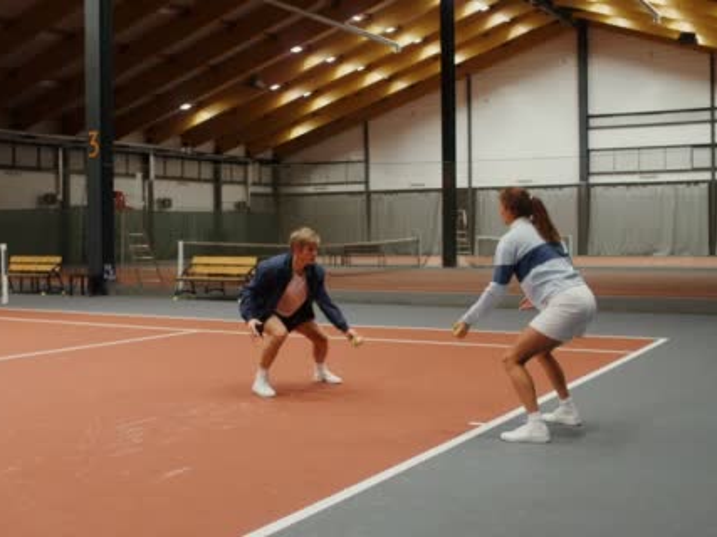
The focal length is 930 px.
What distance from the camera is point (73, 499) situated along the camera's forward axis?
4088mm

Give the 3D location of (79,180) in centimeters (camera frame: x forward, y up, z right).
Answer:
(3306, 320, -1009)

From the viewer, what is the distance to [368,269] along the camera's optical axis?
91.2 feet

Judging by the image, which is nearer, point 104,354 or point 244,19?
point 104,354

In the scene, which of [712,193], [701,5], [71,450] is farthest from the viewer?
[712,193]

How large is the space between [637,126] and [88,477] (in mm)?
33250

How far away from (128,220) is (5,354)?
21382mm

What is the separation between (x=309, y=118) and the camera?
1531 inches

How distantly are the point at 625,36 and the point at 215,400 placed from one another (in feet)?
106

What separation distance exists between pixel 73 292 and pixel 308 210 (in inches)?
872

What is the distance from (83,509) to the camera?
12.9 feet

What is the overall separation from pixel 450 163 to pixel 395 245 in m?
11.3

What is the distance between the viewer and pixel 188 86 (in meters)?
30.7

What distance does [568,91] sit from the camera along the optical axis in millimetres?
36321

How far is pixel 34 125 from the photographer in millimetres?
30291

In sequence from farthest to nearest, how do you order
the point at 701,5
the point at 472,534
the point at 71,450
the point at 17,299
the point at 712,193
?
the point at 712,193 > the point at 701,5 > the point at 17,299 > the point at 71,450 > the point at 472,534

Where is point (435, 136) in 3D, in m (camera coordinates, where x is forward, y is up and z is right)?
(38.79, 5.48, 3.20)

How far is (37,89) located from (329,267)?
10.8 meters

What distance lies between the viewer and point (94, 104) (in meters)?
16.1

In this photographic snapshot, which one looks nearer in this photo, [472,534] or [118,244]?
[472,534]

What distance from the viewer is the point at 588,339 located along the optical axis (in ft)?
33.2

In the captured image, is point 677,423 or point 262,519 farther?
point 677,423

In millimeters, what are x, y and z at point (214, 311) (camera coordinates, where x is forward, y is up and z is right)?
(13570, -632, -2130)
